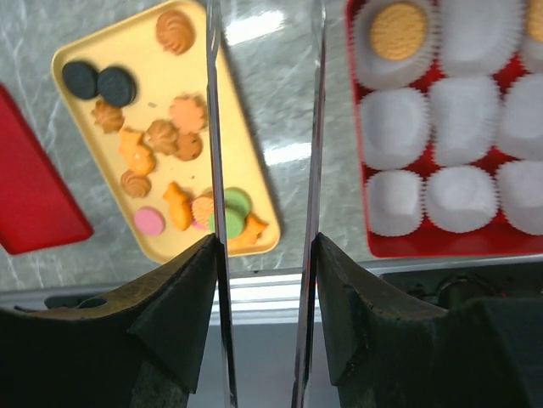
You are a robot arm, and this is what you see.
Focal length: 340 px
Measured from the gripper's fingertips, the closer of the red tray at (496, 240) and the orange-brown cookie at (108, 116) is the red tray.
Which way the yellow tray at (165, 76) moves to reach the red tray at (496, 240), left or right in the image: right.
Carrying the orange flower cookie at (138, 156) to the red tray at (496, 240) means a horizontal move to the right in the frame.
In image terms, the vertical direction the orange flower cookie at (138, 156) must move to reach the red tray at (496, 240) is down.
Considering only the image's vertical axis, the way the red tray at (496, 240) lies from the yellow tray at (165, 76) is down.
